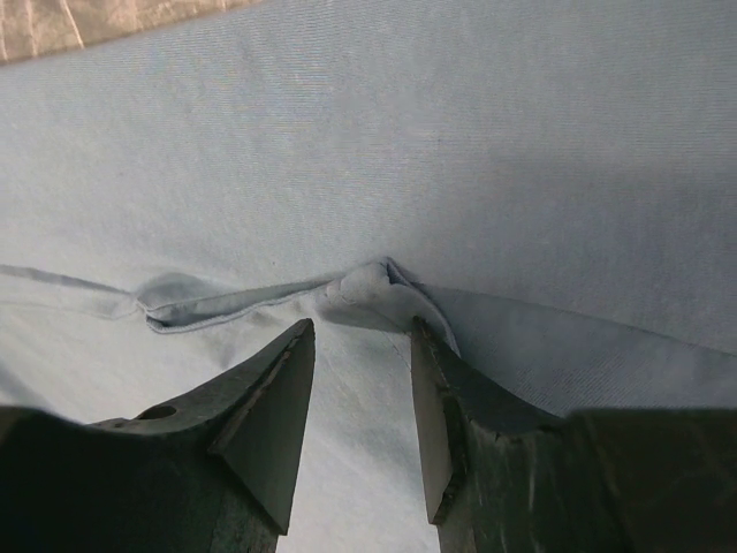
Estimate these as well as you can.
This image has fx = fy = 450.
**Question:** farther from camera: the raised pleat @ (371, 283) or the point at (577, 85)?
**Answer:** the raised pleat @ (371, 283)

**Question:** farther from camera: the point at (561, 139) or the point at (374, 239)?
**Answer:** the point at (374, 239)

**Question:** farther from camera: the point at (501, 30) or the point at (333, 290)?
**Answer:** the point at (333, 290)

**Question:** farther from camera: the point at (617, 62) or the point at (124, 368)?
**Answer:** the point at (124, 368)

